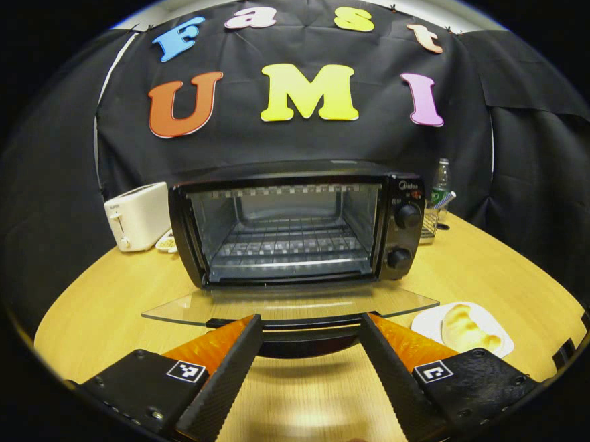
Question: Where in the image can you see the black electric oven? Answer "skip" if you can't see it.
Answer: (290, 228)

Question: Is there a croissant in this image? True or false?
Answer: true

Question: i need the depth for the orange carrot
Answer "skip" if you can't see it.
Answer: skip

Question: Locate a bottle with one point. Answer "skip" if you can't see it.
Answer: (439, 181)

Question: Tell me how far into the scene the spot at (317, 351) sits, measured from the camera.
Answer: 13 centimetres

